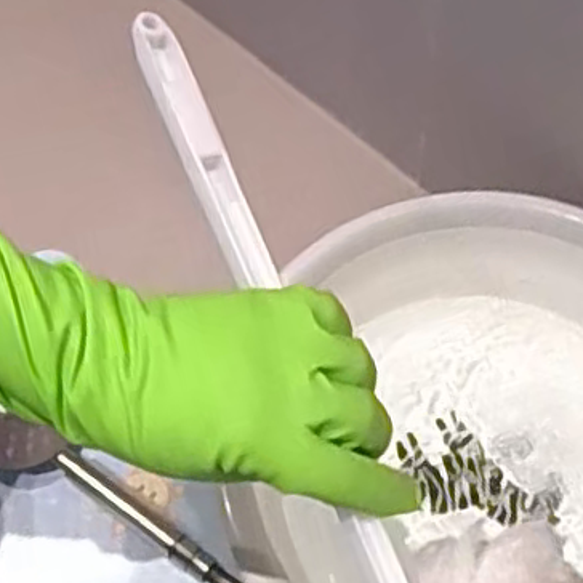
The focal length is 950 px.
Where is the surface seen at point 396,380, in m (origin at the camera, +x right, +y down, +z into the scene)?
(0.090, 0.075, 0.815)

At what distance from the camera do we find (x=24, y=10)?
3.544ft

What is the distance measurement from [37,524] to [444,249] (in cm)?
38.3

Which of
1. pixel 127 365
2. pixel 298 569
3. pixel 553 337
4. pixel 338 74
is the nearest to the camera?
pixel 127 365

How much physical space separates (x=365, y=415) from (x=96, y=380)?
10.7cm

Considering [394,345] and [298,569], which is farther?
[394,345]

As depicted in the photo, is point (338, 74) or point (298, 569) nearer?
point (298, 569)

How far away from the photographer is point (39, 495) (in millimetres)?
768

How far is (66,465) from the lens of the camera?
0.761 m

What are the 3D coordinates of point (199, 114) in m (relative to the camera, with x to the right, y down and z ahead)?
(-0.045, -0.087, 0.464)

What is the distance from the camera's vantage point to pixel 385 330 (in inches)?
31.69

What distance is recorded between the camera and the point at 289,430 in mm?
362

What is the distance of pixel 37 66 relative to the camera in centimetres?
111.1

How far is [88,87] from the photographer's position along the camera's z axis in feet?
3.621

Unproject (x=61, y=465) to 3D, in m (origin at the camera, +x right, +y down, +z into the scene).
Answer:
(-0.180, 0.135, 0.761)

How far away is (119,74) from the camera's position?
3.552ft

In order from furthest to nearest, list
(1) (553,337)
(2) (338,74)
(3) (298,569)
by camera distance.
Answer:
(2) (338,74) > (1) (553,337) > (3) (298,569)

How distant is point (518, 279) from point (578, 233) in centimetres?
7.3

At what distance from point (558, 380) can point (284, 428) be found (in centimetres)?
46.5

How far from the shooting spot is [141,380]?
37.3 centimetres

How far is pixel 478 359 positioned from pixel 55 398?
1.632 feet

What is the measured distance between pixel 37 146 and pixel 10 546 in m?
0.567
